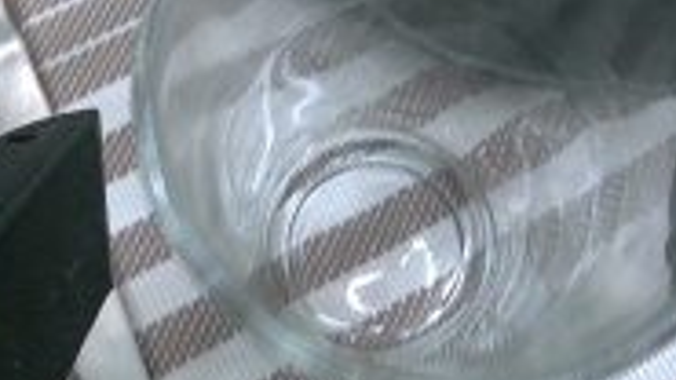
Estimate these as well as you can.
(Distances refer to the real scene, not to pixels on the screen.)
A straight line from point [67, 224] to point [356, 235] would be 10 cm long.
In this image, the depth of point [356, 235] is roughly 18 cm.
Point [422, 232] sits 18 cm from the camera.
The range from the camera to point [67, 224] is 9 cm.
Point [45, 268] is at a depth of 8 cm.
